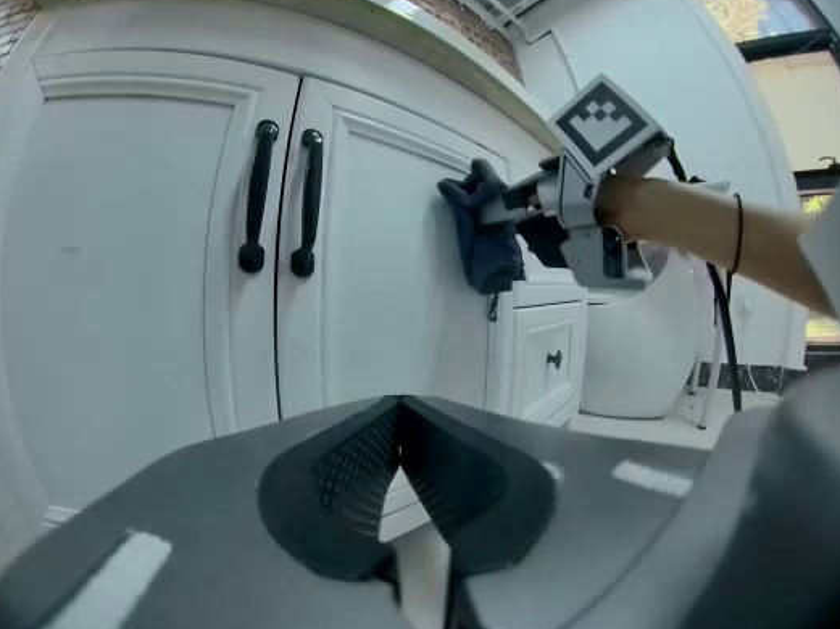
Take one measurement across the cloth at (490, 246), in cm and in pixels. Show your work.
True span ≈ 13.7 cm
Opposite edges: (468, 174), (504, 290)
Apparent span = √((504 - 468)² + (290 - 174)²) = 121 px
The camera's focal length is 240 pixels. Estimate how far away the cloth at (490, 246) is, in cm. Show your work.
Depth = focal length · true span / apparent span = 240 · 13.7 / 121 = 27.2 cm
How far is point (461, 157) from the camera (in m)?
0.28
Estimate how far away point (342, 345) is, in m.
0.19
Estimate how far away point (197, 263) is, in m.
0.14
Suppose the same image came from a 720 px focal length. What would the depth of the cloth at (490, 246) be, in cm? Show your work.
Depth = focal length · true span / apparent span = 720 · 13.7 / 121 = 81.5 cm
